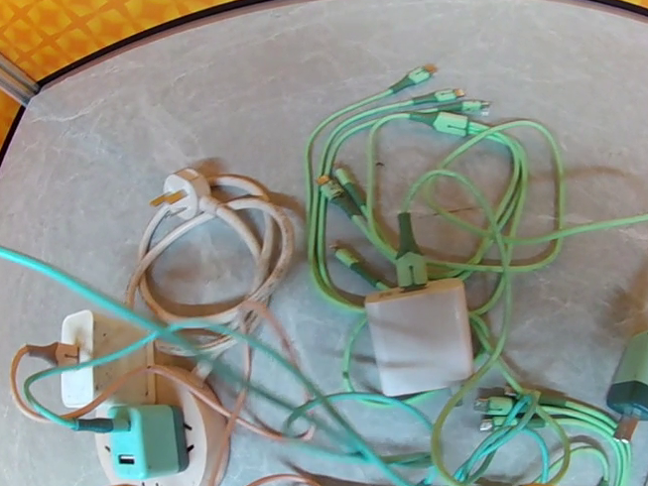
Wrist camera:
[request] If you cropped rows off the top of the photo one at a time, which of the white socket block at (419, 330) or the teal adapter at (149, 449) would disappear first?
[reply] the white socket block
[request] Looking from the camera, should the label 'the white socket block at (419, 330) is on the left of the teal adapter at (149, 449)' be rejected?
[reply] yes
[request] Suppose the white socket block at (419, 330) stays put and the teal adapter at (149, 449) is blown toward it. Would the teal adapter at (149, 449) drift to the right in the photo?
[reply] yes
